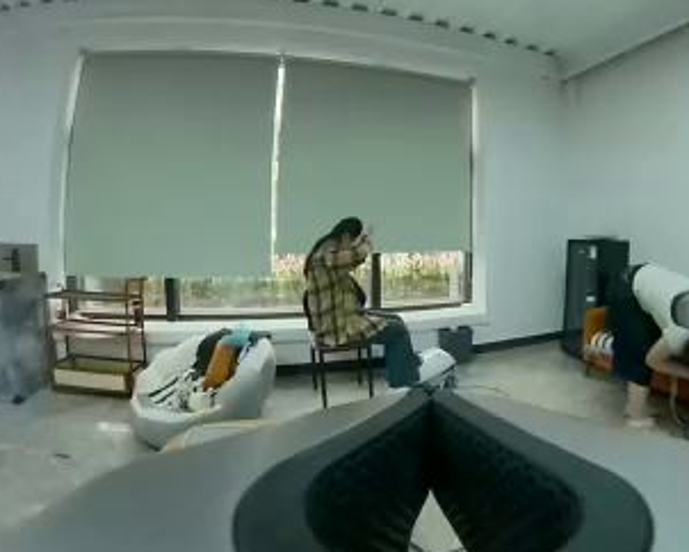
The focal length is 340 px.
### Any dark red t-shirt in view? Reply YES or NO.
NO.

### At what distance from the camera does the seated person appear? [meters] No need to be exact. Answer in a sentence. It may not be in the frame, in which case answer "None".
I'd estimate 2.3 m.

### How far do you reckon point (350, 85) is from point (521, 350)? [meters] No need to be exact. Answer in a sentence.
It comes to 2.9 m.

